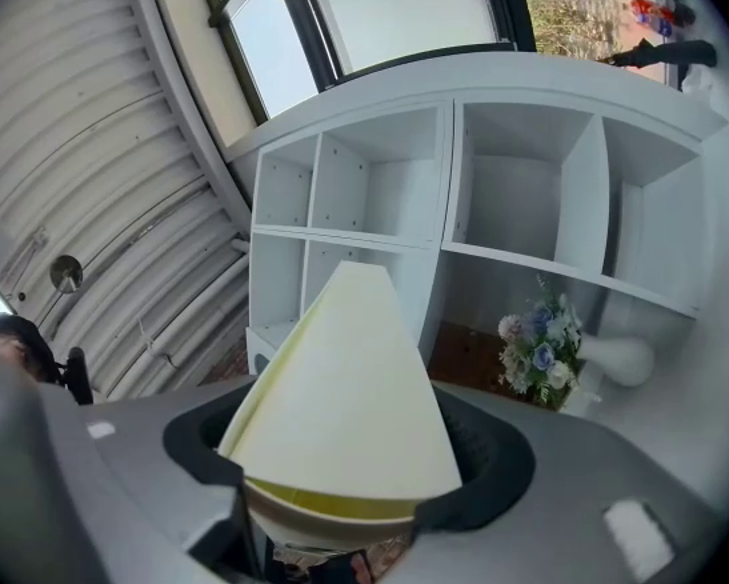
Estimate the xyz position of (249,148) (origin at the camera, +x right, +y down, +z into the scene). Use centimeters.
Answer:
(-62.8, -80.4, 86.4)

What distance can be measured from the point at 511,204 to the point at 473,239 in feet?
0.536

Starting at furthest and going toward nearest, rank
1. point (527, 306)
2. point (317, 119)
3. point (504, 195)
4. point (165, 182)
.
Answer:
1. point (165, 182)
2. point (527, 306)
3. point (317, 119)
4. point (504, 195)

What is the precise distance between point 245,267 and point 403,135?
1.226 metres

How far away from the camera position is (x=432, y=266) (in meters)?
0.339

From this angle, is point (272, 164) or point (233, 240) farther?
point (233, 240)

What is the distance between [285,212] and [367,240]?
0.481 meters

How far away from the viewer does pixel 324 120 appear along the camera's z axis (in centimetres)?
59.2

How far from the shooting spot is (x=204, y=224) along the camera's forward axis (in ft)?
3.954

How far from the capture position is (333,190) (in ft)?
1.663

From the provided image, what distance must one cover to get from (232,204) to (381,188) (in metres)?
1.187

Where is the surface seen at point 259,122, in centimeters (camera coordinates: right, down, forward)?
(-71.2, -119.0, 102.0)

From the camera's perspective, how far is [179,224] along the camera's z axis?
3.423ft

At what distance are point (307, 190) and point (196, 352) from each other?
1266 mm

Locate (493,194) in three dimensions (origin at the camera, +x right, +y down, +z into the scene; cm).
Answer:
(37.8, -27.5, 49.7)

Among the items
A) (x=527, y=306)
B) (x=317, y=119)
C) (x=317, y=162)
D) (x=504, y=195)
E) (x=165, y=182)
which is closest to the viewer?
(x=317, y=162)

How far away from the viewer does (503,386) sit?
0.779m

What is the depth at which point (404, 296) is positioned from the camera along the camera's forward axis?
2.056 feet

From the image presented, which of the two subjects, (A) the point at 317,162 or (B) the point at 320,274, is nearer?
(A) the point at 317,162

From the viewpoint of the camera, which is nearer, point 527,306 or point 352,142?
point 352,142

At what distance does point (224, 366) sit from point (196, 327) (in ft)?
1.109

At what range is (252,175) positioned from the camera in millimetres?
1044

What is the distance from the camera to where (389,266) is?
0.634 m
